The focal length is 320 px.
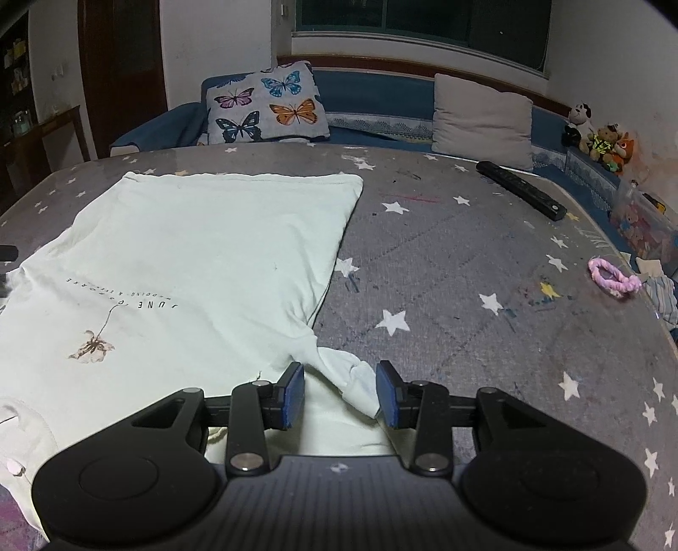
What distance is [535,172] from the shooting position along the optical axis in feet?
4.624

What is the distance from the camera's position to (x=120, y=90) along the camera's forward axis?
1.567 meters

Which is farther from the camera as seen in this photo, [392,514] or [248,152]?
[248,152]

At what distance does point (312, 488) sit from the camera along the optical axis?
0.050 m

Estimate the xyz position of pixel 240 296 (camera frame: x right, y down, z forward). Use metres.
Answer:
(-0.074, 0.002, 0.231)

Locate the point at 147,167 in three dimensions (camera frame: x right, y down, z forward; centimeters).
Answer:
(-33.5, -22.3, 44.5)

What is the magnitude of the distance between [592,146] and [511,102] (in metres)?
0.563

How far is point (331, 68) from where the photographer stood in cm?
166.2

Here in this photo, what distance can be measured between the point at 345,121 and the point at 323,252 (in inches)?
63.42

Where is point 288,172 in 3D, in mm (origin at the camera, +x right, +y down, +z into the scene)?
(-69, -165, 400)

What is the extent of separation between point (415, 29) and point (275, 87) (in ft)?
4.563

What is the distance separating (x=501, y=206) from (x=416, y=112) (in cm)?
148.6

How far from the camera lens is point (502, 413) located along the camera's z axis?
0.075 metres

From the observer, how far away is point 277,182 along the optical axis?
36.5cm

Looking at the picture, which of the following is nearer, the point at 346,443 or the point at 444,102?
the point at 346,443

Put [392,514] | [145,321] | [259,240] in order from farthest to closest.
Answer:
1. [259,240]
2. [145,321]
3. [392,514]

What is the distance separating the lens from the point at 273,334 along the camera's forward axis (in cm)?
20.0

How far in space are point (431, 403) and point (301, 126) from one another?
1.568 metres

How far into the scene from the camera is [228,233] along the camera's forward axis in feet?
0.957

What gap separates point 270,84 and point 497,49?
186.7 centimetres

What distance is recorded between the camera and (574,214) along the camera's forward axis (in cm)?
38.4

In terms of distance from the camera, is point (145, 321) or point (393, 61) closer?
point (145, 321)

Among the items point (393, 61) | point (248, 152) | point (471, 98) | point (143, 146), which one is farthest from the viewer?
point (393, 61)
